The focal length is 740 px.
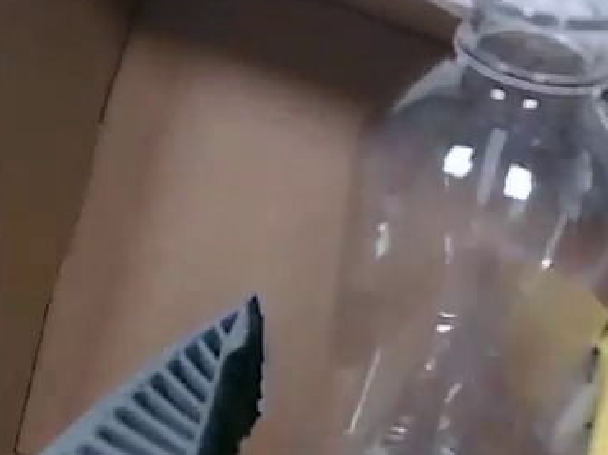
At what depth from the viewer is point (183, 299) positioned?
0.188 m

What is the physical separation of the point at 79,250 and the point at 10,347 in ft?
0.104

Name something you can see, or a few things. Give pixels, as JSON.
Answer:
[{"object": "clear plastic bottle", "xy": [492, 230]}, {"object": "topless bottle", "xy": [516, 181]}]

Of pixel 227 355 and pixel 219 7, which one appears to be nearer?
pixel 227 355

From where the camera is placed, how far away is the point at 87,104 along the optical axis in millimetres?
189

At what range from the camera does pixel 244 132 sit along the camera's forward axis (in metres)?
0.177

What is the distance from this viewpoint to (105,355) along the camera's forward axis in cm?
19.9

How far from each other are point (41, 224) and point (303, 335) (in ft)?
0.244

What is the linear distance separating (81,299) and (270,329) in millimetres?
57

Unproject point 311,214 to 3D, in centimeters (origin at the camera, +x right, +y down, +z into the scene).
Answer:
(0.2, -0.3, 17.2)

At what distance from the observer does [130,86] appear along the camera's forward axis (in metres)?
0.190

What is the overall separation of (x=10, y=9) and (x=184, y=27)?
0.131 ft

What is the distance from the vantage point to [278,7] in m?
0.171

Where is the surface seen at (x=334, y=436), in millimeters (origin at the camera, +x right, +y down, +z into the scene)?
(7, 49, 175)

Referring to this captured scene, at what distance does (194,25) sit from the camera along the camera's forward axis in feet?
0.592

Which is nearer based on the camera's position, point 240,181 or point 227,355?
point 227,355

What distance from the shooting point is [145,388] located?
0.338 ft
